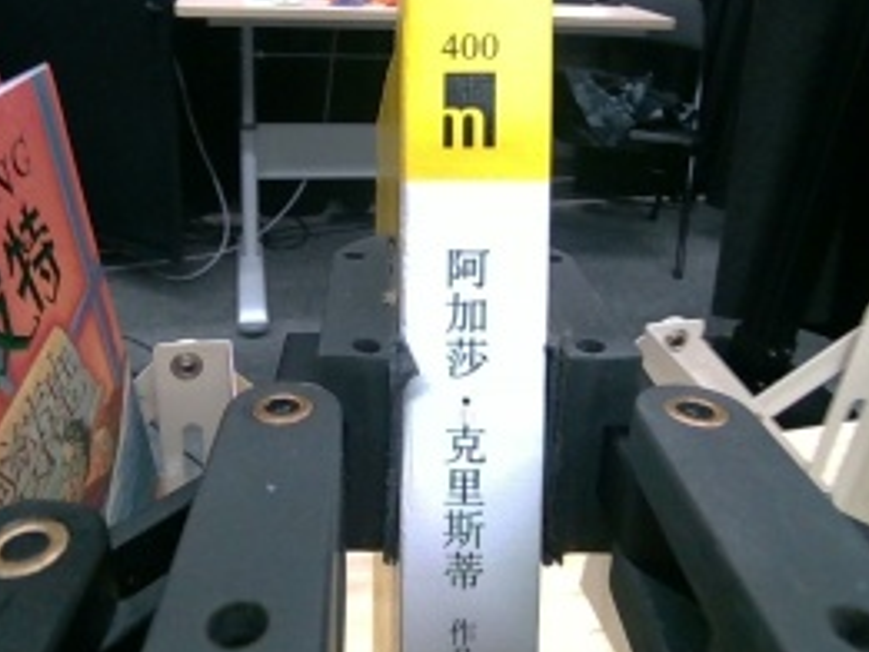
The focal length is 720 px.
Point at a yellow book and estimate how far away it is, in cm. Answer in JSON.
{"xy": [467, 104], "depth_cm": 7.5}
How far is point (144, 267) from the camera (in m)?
1.889
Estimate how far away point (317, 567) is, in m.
0.053
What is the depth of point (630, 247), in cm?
216.9
